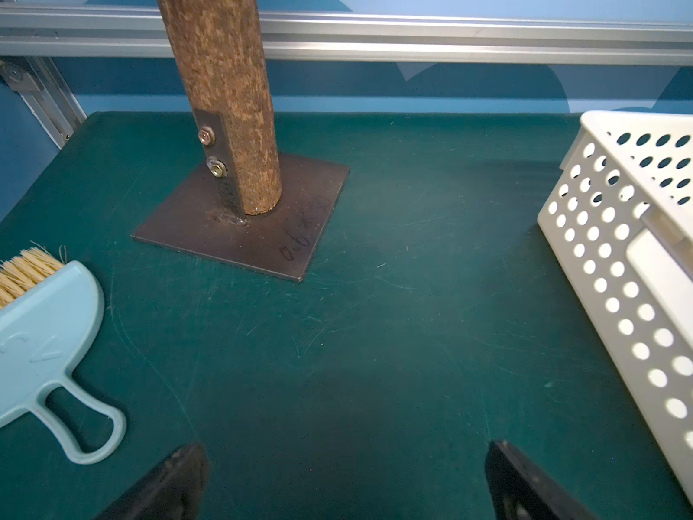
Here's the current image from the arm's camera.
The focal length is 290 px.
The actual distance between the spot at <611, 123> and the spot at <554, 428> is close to 7.4in.
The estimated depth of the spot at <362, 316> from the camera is 7.5in.
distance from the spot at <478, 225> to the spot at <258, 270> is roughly 7.3in
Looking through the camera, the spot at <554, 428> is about 6.0in away.
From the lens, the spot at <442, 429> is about 5.9in away.
